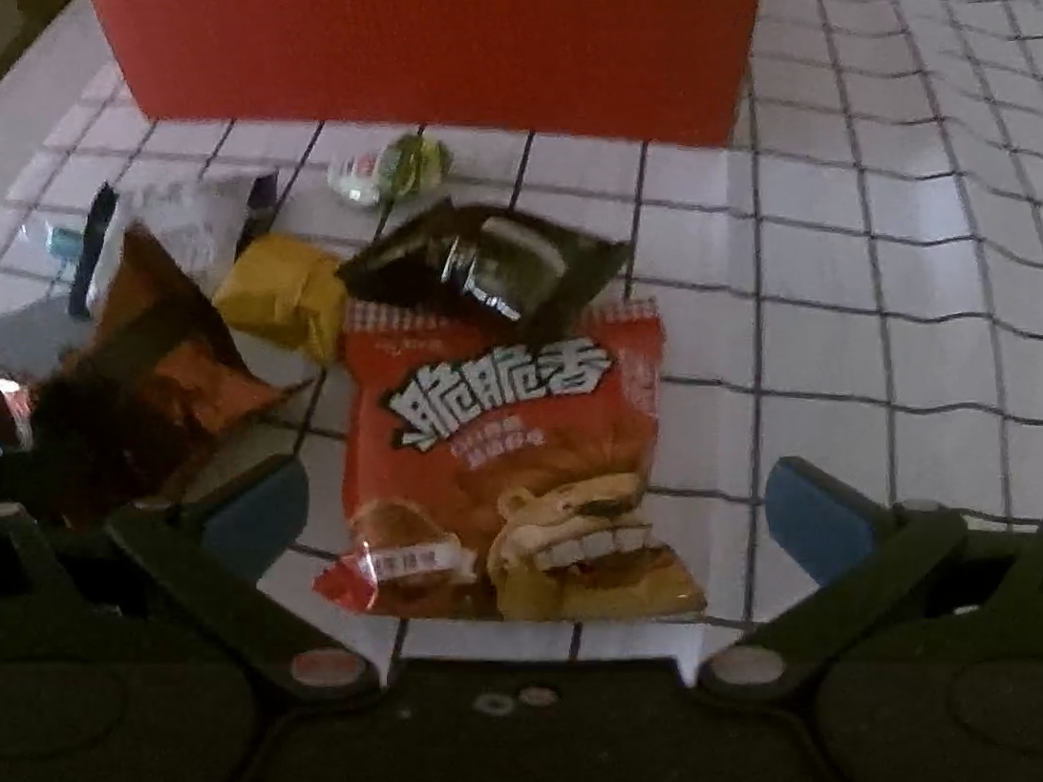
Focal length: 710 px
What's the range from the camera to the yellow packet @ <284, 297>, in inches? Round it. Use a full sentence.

Relative to the camera, the yellow packet @ <284, 297> sits at a depth of 9 in.

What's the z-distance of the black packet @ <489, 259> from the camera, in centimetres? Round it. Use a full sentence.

From where the picture was taken, the black packet @ <489, 259> is about 21 cm away.

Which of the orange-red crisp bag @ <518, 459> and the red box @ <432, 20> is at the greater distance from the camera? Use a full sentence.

Checking the orange-red crisp bag @ <518, 459> against the red box @ <432, 20>, the farther from the camera turns out to be the red box.

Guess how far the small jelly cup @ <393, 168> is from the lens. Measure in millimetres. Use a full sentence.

The z-distance from the camera to the small jelly cup @ <393, 168> is 261 mm.

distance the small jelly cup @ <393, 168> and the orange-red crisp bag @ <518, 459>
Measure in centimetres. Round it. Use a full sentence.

The real-world distance between the small jelly cup @ <393, 168> and the orange-red crisp bag @ <518, 459> is approximately 13 cm.

